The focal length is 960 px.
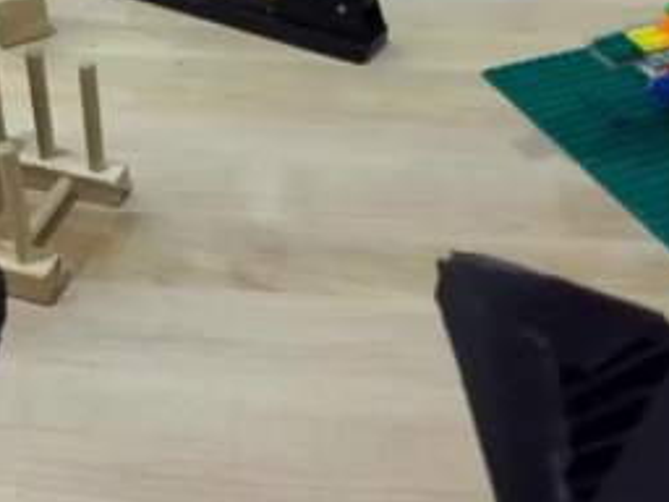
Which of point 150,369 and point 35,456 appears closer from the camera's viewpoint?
point 35,456

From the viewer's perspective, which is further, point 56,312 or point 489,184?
point 489,184

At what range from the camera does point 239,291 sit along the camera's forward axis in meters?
0.40

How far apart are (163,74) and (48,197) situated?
0.13 meters

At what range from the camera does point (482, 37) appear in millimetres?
572

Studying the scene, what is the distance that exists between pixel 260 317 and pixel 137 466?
0.279 feet

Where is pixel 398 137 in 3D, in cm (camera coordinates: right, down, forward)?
(3.2, -5.8, 49.1)

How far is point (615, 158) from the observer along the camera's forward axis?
1.595 ft

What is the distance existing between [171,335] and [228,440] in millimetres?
55

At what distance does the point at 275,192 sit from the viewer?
450 millimetres

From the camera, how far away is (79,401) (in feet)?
1.15

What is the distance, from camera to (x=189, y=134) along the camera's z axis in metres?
0.48

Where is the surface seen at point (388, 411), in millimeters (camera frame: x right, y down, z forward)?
(19, 59, 361)

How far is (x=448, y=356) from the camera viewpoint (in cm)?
38.4

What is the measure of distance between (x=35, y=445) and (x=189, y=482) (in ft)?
0.19

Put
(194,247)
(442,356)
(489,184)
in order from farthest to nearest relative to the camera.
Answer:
1. (489,184)
2. (194,247)
3. (442,356)

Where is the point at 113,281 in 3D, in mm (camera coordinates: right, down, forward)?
(-94, 13, 398)

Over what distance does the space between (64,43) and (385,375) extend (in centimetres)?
29.1

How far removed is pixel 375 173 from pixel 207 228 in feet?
0.29

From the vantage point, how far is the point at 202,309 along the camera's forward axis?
390 millimetres

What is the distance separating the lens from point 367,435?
35.3 centimetres

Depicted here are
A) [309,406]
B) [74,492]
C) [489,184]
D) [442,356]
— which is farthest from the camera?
[489,184]

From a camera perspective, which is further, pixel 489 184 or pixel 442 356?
pixel 489 184
